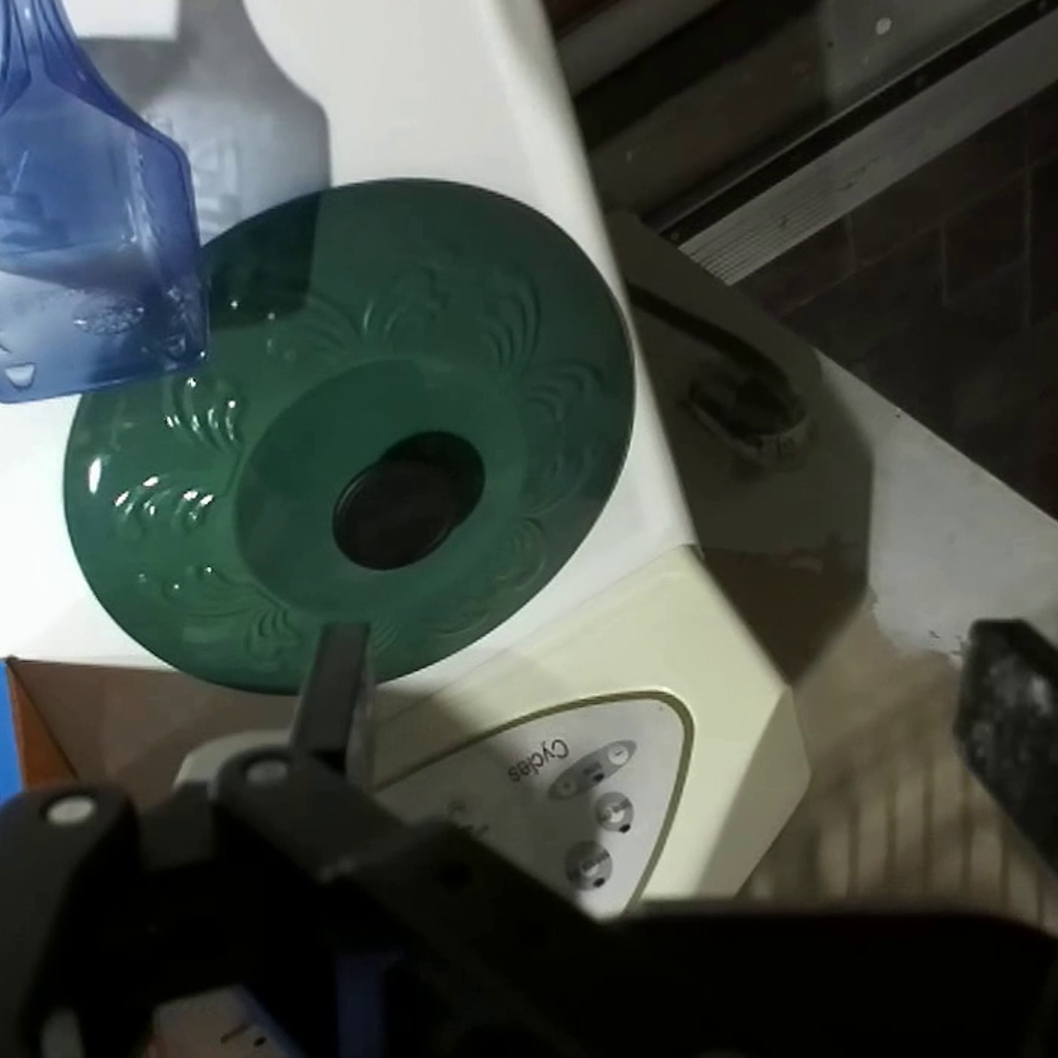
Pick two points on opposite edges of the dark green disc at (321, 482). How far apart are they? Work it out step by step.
Physical span ≈ 24.3 cm
Endpoints: (172, 664), (541, 215)
Span in the image = √((541 - 172)² + (664 - 215)²) = 581 px
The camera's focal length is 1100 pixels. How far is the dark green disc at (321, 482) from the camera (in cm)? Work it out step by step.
Depth = focal length · physical span / span in the image = 1100 · 24.3 / 581 = 46.0 cm
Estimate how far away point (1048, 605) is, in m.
0.888
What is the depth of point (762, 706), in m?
0.548
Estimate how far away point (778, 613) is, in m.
0.952
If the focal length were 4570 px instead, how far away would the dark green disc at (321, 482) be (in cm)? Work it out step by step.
Depth = focal length · physical span / span in the image = 4570 · 24.3 / 581 = 191.1 cm
